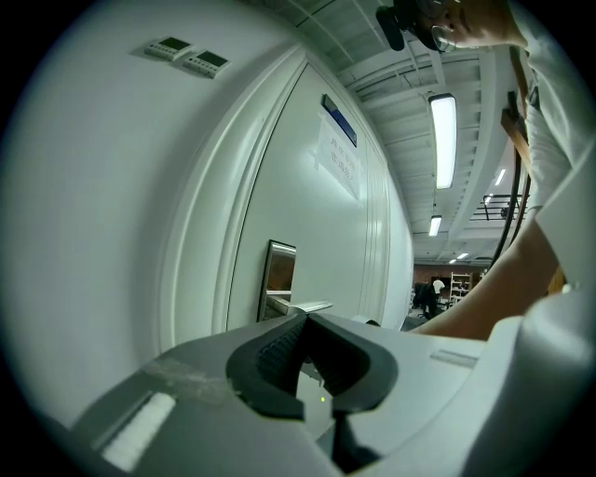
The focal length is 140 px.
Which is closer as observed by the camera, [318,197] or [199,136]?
[199,136]

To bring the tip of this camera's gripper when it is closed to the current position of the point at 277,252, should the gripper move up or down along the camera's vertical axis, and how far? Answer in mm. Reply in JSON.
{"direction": "up", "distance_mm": 27}

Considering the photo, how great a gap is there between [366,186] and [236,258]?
70.4 centimetres

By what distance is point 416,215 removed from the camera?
2275 millimetres

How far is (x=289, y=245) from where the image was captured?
1.017ft

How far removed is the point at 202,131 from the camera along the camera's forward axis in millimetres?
162

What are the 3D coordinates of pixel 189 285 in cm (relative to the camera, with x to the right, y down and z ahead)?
(-15.2, 6.2, 15.9)

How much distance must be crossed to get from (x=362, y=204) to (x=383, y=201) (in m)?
0.401

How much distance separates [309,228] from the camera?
364 millimetres

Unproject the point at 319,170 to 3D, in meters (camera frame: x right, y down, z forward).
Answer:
(0.060, -0.214, 0.400)

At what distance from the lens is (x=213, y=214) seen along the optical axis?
0.616ft

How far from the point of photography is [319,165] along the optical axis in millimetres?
400

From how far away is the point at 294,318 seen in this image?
0.310 feet

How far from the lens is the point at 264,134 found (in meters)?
0.257

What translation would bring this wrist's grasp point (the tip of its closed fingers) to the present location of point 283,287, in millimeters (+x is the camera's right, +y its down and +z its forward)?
(-42, 44, 170)

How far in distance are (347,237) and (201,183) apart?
18.47 inches

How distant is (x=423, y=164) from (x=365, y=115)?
103.3 cm

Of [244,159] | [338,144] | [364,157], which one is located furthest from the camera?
[364,157]

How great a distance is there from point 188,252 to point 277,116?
0.355 m

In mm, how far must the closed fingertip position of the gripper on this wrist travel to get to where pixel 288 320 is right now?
25

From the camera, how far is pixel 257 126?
23.6 centimetres

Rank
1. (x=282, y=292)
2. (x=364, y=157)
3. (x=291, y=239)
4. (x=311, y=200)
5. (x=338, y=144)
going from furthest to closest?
(x=364, y=157) > (x=338, y=144) > (x=311, y=200) > (x=291, y=239) > (x=282, y=292)

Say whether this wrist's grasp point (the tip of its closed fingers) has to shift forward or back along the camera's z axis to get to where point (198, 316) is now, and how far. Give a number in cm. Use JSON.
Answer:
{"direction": "forward", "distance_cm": 5.7}

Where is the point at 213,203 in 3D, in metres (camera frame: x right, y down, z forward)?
(-0.128, -0.054, 0.186)

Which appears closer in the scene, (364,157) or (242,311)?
(242,311)

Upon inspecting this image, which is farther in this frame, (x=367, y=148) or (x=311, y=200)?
(x=367, y=148)

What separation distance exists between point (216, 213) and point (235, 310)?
168 millimetres
